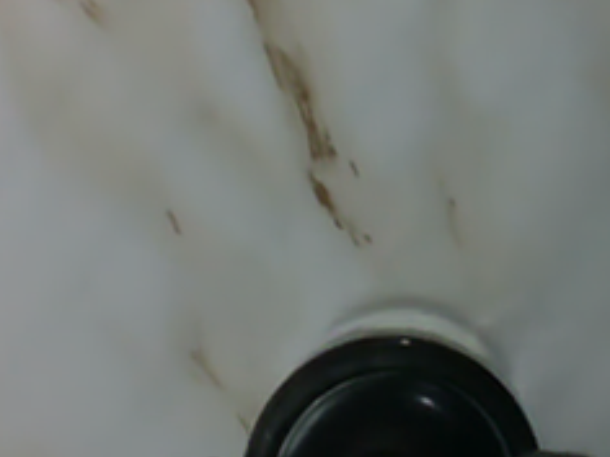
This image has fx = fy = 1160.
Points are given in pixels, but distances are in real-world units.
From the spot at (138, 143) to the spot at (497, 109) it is 11.3 cm.
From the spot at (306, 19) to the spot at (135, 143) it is 6.6 cm.
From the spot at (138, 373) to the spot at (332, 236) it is 7.3 cm.
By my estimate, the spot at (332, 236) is 36.5 cm from the camera.
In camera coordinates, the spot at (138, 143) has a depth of 37.0 cm.
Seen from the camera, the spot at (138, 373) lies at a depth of 37.1 cm.
